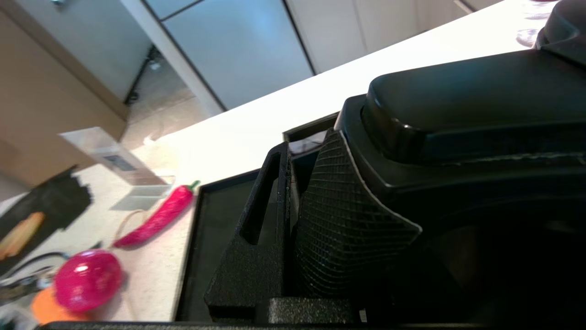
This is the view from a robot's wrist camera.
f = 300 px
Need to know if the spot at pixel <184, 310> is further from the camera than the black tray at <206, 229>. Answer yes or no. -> No
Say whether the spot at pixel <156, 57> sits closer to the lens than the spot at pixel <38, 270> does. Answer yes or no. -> No
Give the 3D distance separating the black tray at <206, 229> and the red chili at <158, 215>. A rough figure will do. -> 4 in
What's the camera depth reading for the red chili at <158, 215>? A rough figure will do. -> 19 in
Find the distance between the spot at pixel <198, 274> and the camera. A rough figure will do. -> 16 in
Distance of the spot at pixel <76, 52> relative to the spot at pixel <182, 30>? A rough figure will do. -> 83 in
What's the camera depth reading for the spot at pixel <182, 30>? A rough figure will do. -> 61 in
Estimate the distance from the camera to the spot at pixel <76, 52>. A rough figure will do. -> 114 in
